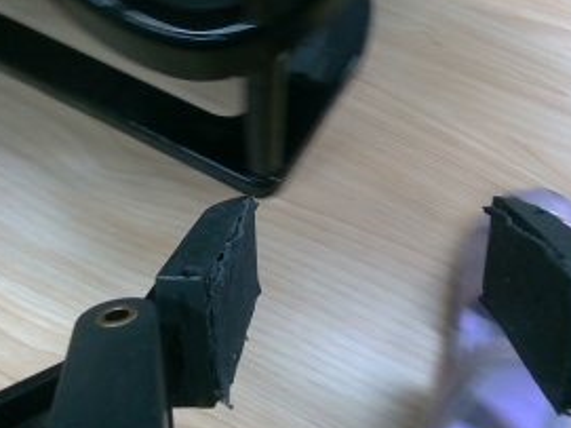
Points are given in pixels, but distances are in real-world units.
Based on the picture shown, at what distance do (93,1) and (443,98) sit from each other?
0.201 m

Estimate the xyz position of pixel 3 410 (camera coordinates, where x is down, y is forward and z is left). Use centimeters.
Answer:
(2.7, 6.7, 3.8)

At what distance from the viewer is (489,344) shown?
7.45 inches

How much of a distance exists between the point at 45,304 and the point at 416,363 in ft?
0.539

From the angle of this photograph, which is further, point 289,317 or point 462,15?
point 462,15

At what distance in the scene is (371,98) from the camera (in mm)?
272

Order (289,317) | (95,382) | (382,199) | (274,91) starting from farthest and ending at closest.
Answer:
(382,199)
(289,317)
(274,91)
(95,382)

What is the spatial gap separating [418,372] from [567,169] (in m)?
0.153

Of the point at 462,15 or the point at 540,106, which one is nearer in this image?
the point at 540,106

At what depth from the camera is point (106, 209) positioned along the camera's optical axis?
0.232m

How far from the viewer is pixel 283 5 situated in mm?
146

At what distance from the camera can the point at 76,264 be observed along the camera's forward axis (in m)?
0.220

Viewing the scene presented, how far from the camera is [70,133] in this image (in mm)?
253

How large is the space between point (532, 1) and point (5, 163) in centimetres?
36.2

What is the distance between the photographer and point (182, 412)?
0.627 ft

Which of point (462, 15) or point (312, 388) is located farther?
point (462, 15)

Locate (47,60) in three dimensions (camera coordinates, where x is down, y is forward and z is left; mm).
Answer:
(-85, 262, 130)

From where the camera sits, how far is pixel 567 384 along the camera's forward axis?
71mm

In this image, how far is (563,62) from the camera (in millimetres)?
294

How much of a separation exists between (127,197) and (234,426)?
0.120 metres

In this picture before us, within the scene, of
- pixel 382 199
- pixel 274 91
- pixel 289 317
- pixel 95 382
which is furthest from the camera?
pixel 382 199

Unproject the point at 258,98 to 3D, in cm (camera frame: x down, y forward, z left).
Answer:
(-4.6, 18.3, 1.0)

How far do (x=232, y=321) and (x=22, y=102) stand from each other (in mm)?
236
